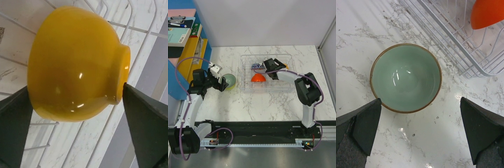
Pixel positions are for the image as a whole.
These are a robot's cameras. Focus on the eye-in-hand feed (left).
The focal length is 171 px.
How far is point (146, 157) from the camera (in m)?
0.093
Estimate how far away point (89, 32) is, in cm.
12.1
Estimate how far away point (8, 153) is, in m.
0.091
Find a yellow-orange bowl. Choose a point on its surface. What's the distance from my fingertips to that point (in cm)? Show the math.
Where the fingertips would meet: at (78, 87), depth ≈ 14.9 cm
Yellow-orange bowl: at (72, 72), depth ≈ 11.2 cm
Ahead = object depth - fingertip depth = 11.2 - 14.9 = -3.7 cm
Right of the fingertips ≈ -0.3 cm
Down from the fingertips ≈ -1.5 cm
Total distance = √(ahead² + right² + down²) = √((-3.7)² + (-0.3)² + (-1.5)²) = 4.0 cm
